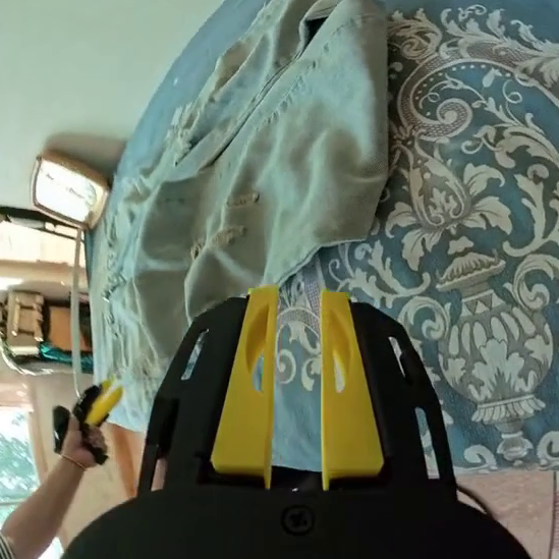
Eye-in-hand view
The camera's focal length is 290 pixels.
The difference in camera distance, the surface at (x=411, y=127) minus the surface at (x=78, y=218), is -101.7 cm.
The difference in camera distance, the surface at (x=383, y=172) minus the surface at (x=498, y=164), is 6.3 cm.
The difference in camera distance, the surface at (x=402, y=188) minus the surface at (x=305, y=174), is -7.4 cm.
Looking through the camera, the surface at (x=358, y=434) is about 6.3 cm away.
